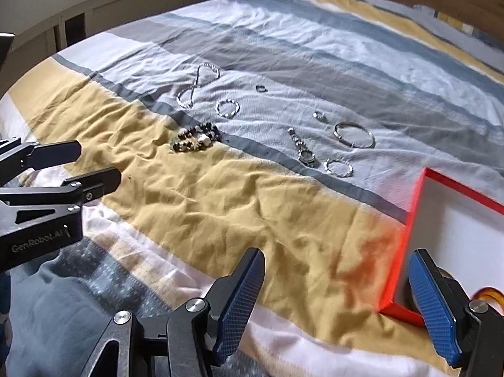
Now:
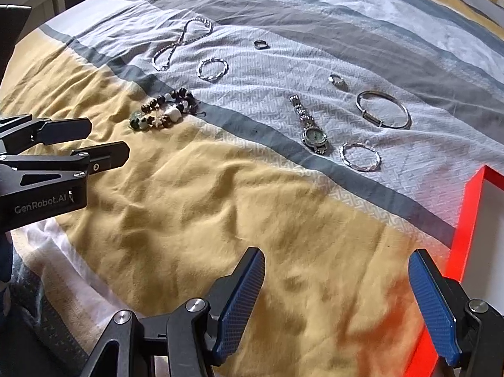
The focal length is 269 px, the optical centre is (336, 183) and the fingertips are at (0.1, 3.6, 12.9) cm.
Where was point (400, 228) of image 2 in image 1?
[367, 211]
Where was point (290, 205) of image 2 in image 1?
[294, 197]
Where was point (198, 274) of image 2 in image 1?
[241, 234]
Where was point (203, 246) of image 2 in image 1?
[242, 221]
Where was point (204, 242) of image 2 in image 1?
[242, 218]
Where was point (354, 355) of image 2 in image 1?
[342, 286]
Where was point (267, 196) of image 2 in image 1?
[279, 192]
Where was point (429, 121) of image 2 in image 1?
[389, 142]
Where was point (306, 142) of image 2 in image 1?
[301, 159]
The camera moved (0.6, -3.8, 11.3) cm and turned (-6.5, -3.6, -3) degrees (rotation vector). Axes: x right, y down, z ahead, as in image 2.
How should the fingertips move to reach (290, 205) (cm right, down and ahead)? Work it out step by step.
Same point in image 1: (294, 197)
Lens distortion: small
Without the rotation = (294, 197) rotated by (6.5, 3.6, 3) degrees = (311, 165)
Parallax in y = 165 - 205 = -40 px
Pixels from centre = 165 - 183 = -18 px
Depth = (focal length · move down - pixels from centre · move ahead) / parallax = (269 · (-3.8) - (-18) · 11.3) / (-40) = (-1022.2 - (-203.4)) / (-40) = -818.8 / (-40) = 20.5 cm
Right of the camera = (x - centre x) · depth / focal length = (290 - 336) · 20.5 / 269 = -3.5 cm
Down from the camera = (y - centre y) · depth / focal length = (205 - 183) · 20.5 / 269 = 1.7 cm
Offset = (right, down, depth) - fingertips = (-3.5, 1.7, 20.5) - (0.1, 3.6, 12.9) = (-3.6, -1.9, 7.6) cm
If I closed now, would that point be between the fingertips? no
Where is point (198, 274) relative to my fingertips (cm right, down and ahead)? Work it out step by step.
Same point in image 1: (241, 234)
Lens distortion: too large to triangulate
Depth ≈ 14.2 cm
Right of the camera ≈ -8.5 cm
Down from the camera ≈ 5.5 cm
Offset = (right, down, depth) - fingertips = (-8.5, 5.5, 14.2) - (0.1, 3.6, 12.9) = (-8.6, 1.9, 1.3) cm
If I closed now, would that point be between the fingertips? no
